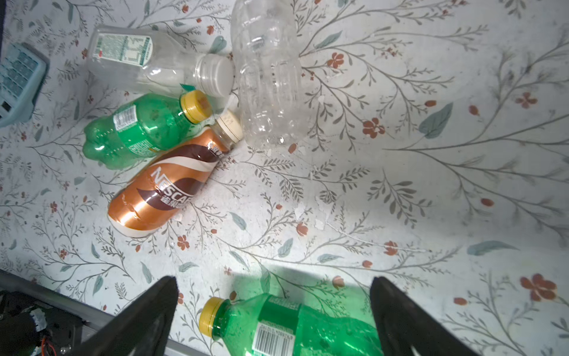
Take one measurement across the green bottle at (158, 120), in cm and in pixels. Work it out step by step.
Actual span ≈ 15.8 cm
Edge pixels: (85, 156), (206, 98)
Span in pixels = √((206 − 85)² + (156 − 98)²) = 134 px
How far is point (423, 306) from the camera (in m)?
0.17
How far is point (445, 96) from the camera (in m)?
0.17
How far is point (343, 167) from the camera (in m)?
0.20
